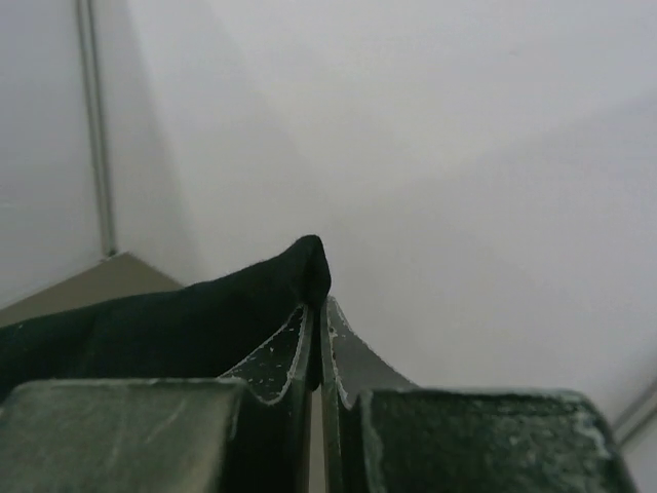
Of pixel 88,65 and pixel 525,165, the camera is farther from pixel 88,65.
From where the picture was taken, pixel 235,189 is about 84.5cm away.
Of the two, pixel 510,121 and pixel 381,147, the one nearest the camera is pixel 510,121.
The camera is separated from pixel 351,232 by 75.4cm.
Pixel 525,165 and pixel 351,232 sit about 31.2cm from each other.
From the viewpoint of this photo, pixel 531,135 is 56.0cm away.
